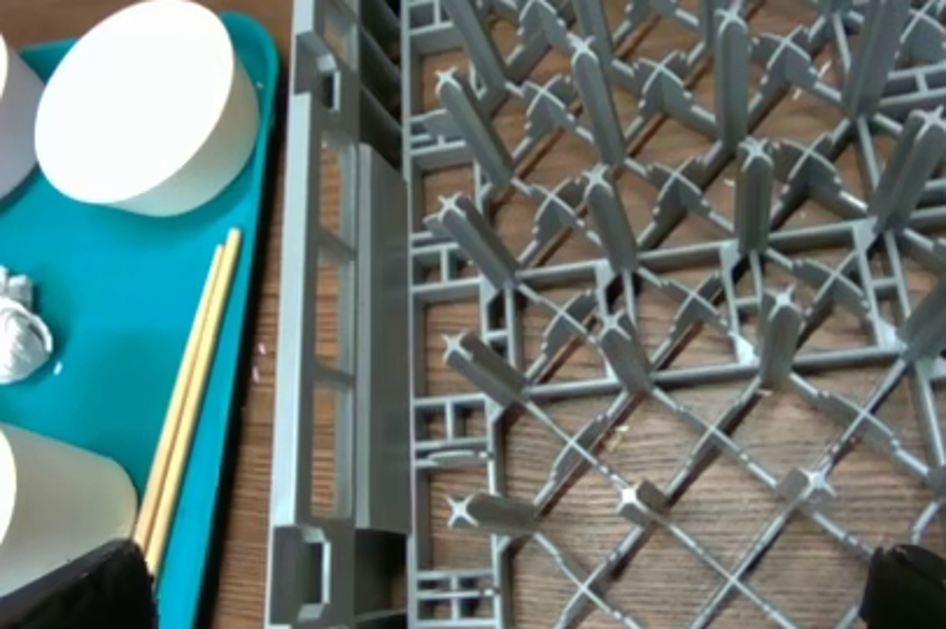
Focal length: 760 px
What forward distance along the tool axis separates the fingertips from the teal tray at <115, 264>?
315 millimetres forward.
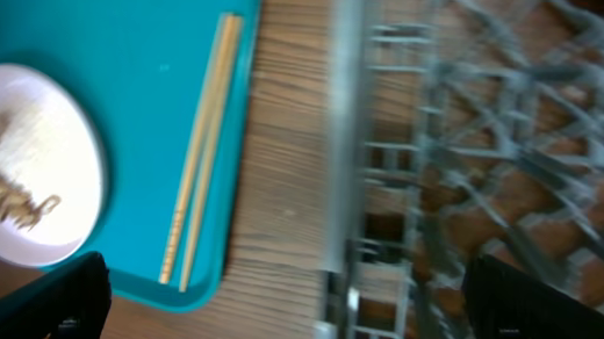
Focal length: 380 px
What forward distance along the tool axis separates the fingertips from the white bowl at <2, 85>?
258 millimetres forward.
